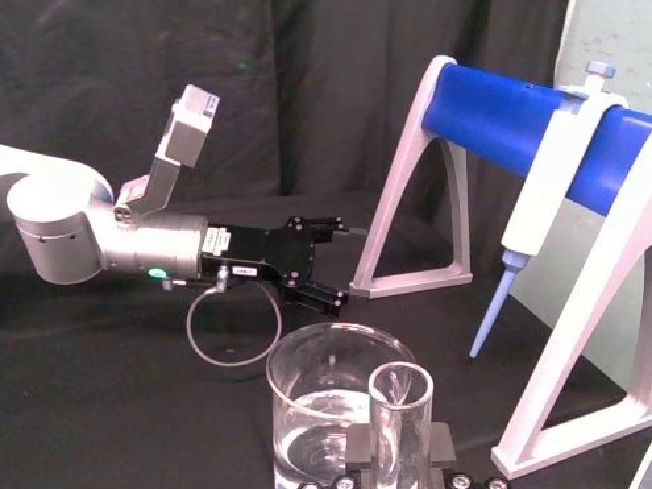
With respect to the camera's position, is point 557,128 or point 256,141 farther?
point 256,141

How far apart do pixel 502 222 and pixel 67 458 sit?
0.874 meters

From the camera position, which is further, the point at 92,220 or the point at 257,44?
the point at 257,44

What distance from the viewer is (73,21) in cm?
75.3

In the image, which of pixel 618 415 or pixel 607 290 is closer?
pixel 607 290

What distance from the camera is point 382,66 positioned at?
0.875 meters

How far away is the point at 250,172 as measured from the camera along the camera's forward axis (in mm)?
915

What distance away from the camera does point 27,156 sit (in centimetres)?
47.5

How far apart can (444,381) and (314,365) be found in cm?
19.2

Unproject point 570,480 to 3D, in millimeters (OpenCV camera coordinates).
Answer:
(194, 187, 388)

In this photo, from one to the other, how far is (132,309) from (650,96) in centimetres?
77.4

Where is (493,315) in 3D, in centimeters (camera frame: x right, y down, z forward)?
(13.5, 5.7, 40.8)

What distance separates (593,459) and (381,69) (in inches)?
26.69

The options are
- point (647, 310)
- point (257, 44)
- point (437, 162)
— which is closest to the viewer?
point (647, 310)

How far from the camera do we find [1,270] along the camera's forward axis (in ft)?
2.121

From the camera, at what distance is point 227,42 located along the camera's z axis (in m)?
0.807

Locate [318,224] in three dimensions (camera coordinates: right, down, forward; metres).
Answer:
(-0.007, -0.019, 0.507)

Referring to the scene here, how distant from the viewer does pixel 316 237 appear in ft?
1.663

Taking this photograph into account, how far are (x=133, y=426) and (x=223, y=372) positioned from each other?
0.093m

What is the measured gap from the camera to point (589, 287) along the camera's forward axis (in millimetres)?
337

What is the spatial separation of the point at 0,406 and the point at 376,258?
1.287ft

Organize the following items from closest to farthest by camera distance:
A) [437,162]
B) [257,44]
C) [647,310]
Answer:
[647,310]
[257,44]
[437,162]

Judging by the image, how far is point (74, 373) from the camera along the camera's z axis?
488mm
